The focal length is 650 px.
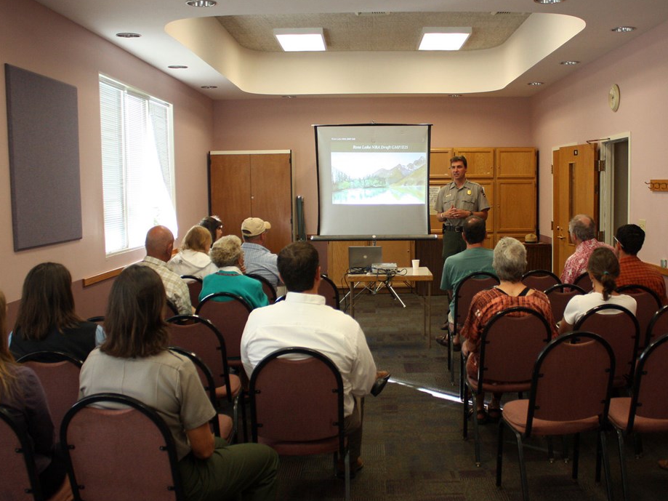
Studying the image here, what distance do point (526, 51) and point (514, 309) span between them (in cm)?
527

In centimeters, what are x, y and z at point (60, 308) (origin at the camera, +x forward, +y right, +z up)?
(290, -117, -25)

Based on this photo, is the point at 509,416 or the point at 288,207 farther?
the point at 288,207

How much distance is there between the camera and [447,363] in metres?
5.56

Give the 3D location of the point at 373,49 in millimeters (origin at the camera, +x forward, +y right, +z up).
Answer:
(9147, 555, 2806)

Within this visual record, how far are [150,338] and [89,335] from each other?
88 cm

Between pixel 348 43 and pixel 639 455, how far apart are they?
6714mm

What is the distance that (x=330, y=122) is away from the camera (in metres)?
10.1

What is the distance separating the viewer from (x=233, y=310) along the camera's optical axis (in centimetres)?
401

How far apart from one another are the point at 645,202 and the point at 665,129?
2.52ft

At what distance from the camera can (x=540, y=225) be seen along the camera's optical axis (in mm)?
9665

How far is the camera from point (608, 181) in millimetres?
6989

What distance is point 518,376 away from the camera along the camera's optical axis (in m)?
3.44

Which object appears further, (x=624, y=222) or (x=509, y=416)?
(x=624, y=222)

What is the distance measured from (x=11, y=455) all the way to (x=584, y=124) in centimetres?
704

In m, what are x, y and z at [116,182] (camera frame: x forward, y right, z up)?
(6.66, -2.13, 0.67)

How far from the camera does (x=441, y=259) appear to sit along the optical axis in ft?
30.7

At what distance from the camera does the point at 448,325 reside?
531 centimetres

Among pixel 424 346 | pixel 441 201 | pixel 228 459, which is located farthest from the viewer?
pixel 441 201

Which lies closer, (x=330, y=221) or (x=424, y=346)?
(x=424, y=346)

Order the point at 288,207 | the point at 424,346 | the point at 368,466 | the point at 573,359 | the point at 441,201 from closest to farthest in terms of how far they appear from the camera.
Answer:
1. the point at 573,359
2. the point at 368,466
3. the point at 424,346
4. the point at 441,201
5. the point at 288,207

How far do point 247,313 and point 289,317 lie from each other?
4.20ft

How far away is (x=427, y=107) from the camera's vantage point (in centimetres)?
1009
